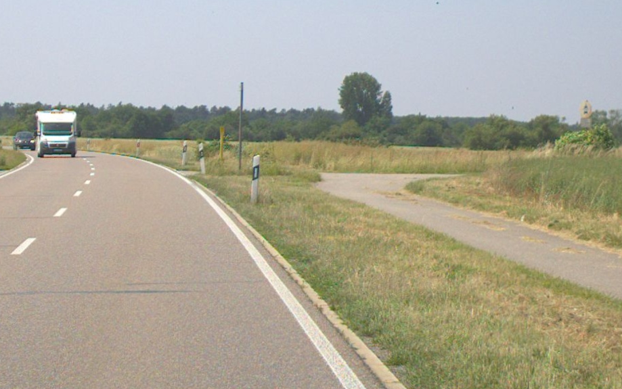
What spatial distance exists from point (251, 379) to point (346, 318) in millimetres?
4649

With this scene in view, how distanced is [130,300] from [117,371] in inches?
224

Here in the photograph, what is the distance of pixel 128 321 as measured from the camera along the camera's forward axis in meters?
17.6

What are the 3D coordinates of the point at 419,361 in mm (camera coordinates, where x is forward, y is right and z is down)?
(14842, 689, 1057)

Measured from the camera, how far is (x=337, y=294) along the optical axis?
20809 mm

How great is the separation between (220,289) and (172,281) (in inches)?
45.2

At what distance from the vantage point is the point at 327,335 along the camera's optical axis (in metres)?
16.6

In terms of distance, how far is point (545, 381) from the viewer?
12853 mm

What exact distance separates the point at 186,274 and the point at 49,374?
9.04 metres

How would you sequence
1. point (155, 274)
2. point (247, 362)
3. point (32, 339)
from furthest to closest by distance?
point (155, 274) > point (32, 339) > point (247, 362)

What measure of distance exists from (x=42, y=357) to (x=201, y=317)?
3172 mm

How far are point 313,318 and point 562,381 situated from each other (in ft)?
17.0

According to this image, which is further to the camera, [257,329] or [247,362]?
[257,329]

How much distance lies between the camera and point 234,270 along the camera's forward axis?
2383 centimetres

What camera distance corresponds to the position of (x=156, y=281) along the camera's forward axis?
21960mm

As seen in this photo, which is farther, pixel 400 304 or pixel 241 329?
pixel 400 304

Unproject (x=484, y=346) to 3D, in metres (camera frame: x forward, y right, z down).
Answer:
(15.23, 1.13, 0.98)

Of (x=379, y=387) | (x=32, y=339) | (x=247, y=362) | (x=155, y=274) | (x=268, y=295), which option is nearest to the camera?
(x=379, y=387)

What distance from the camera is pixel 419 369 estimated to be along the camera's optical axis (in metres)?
14.7

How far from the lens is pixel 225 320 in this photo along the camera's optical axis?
1761cm

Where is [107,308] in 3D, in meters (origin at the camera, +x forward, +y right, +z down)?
(18.90, -1.66, 0.92)

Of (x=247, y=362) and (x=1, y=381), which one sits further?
(x=247, y=362)

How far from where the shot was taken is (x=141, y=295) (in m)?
20.0
